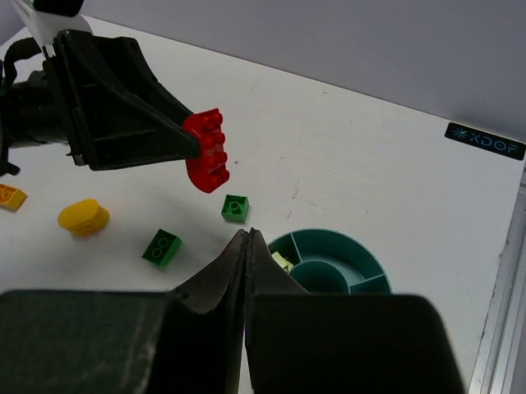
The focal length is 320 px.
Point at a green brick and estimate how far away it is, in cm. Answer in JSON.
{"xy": [165, 244], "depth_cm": 45.3}
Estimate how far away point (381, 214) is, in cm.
45.0
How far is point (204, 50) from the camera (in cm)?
66.5
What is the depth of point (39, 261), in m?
0.480
